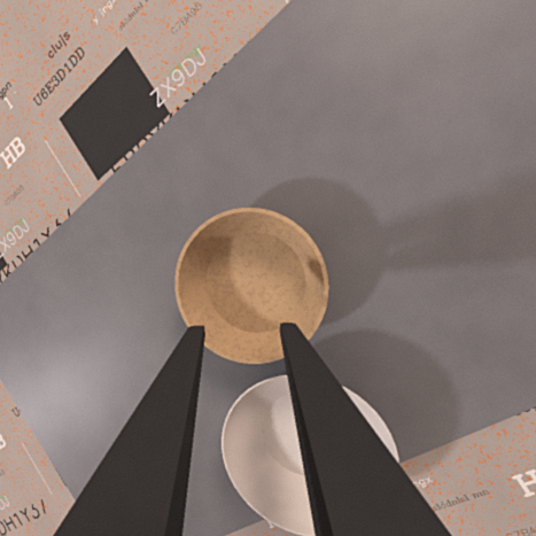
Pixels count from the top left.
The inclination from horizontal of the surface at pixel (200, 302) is 63 deg.
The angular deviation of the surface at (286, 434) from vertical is 90 deg.
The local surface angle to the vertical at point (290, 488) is 53 deg.
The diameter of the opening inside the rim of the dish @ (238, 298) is 0.085 m.
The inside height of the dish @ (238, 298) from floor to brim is 0.020 m.
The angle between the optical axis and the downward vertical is 10 deg.
